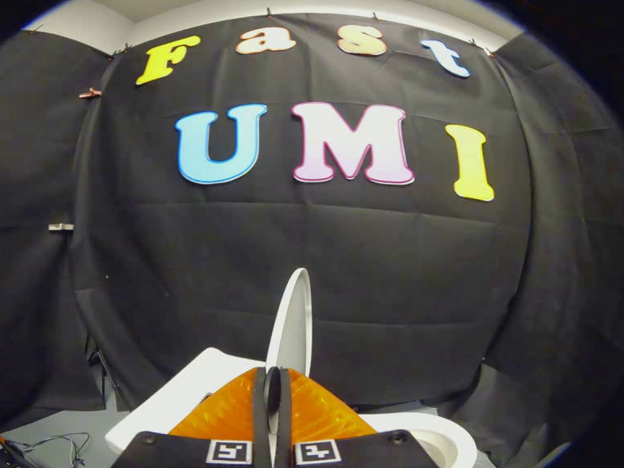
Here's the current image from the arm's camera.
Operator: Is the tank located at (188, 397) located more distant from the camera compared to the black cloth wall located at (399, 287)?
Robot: No
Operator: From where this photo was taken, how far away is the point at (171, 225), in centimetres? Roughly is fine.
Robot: 74 centimetres
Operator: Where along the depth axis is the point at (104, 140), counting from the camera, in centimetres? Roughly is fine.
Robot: 77 centimetres
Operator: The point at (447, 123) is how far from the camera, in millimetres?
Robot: 761 millimetres
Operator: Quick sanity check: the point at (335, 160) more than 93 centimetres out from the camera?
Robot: No
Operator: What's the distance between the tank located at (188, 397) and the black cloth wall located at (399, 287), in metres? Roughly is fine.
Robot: 0.63 metres
